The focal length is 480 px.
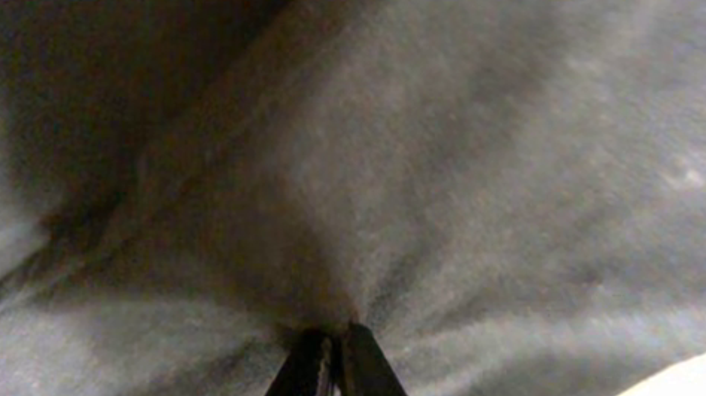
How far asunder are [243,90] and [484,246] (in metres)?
0.059

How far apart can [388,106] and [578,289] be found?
2.63 inches

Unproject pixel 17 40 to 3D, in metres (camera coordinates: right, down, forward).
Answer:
(-0.049, -0.023, 0.067)

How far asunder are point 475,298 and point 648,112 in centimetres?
5.2

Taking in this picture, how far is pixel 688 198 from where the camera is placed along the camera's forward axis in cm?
11.2

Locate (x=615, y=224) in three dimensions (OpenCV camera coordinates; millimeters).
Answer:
(59, 6, 110)

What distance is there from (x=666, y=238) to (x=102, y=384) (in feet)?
0.433

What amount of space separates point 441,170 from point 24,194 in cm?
7.6

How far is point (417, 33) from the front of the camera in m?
0.081

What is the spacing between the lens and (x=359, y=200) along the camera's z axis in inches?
3.65

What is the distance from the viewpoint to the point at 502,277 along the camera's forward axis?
0.109 metres

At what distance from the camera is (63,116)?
2.96 inches

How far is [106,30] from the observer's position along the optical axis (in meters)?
0.068

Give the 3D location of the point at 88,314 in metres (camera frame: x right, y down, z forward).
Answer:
(-0.053, 0.023, 0.095)

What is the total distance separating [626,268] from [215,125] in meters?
0.099

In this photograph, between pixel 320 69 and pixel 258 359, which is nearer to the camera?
pixel 320 69

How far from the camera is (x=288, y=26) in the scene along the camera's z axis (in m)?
0.074

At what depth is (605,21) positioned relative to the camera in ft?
0.288

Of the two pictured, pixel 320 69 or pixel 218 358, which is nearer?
pixel 320 69

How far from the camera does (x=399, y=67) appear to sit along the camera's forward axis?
3.29 inches

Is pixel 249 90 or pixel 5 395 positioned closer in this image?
pixel 249 90
